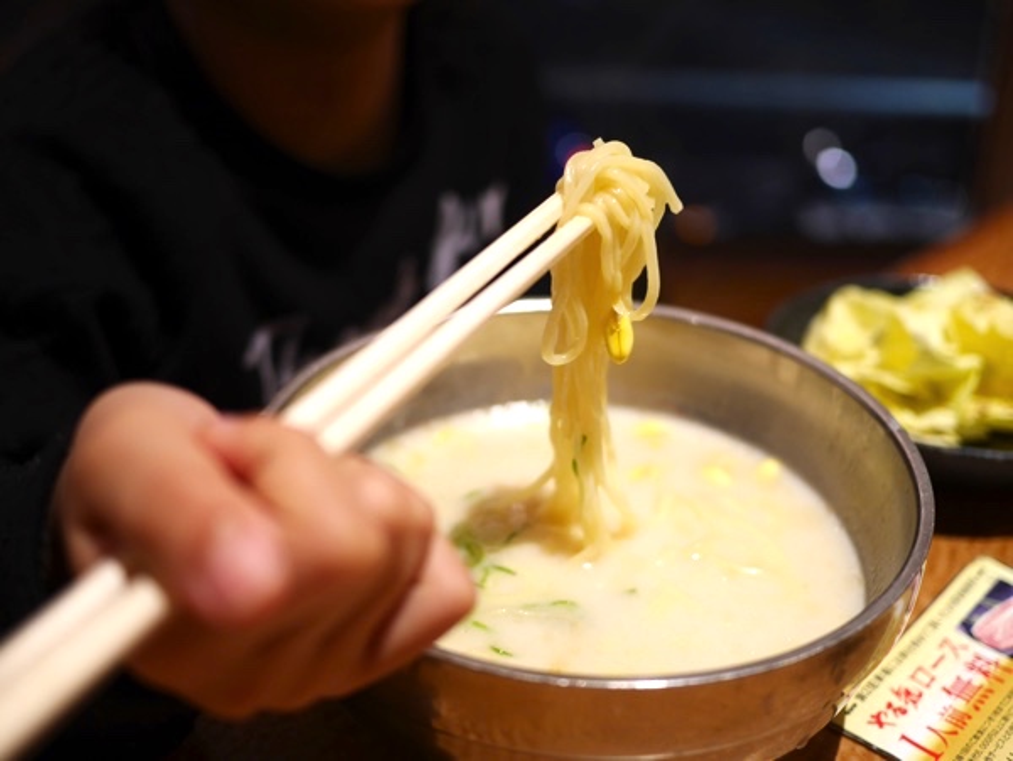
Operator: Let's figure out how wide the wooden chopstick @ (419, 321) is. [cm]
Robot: 0.7 centimeters
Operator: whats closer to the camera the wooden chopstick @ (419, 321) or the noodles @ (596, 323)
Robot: the wooden chopstick
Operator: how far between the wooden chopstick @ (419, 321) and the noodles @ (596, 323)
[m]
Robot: 0.098 meters
